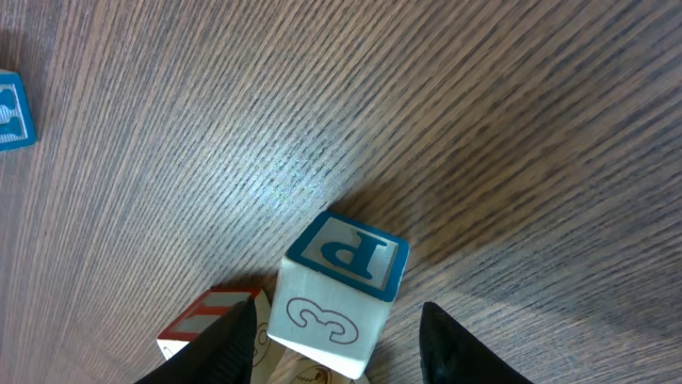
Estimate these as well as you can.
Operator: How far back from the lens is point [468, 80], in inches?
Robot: The camera is 3.3 in from point [468, 80].
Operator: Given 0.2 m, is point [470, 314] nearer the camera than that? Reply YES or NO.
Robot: YES
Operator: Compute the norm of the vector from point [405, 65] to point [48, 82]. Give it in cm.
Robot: My estimate is 13.8 cm.
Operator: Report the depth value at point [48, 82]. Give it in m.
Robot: Around 0.133 m.
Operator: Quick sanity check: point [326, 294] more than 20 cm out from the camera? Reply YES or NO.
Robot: NO
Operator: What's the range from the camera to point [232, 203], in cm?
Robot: Looks like 12.4 cm.
